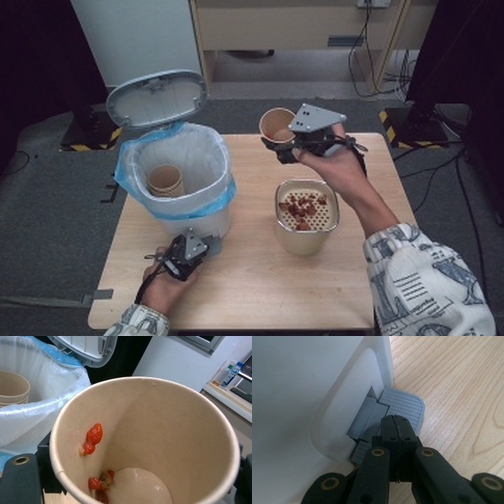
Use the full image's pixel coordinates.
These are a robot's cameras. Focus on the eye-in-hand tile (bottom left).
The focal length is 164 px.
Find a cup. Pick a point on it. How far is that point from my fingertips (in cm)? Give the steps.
Where the fingertips would meet: at (130, 424), depth ~ 11.2 cm
Cup: at (169, 427), depth ~ 12.0 cm
Forward = object depth - fingertip depth = 12.0 - 11.2 = 0.8 cm
Right of the fingertips ~ 2.9 cm
Down from the fingertips ~ 0.2 cm
Straight-line distance = sqrt(forward**2 + right**2 + down**2) = sqrt(0.8**2 + 2.9**2 + 0.2**2) = 3.0 cm
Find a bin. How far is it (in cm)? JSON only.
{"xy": [53, 382], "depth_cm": 30.9}
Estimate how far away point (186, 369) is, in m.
1.356
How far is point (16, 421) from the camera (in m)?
0.162
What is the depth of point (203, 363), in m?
1.254
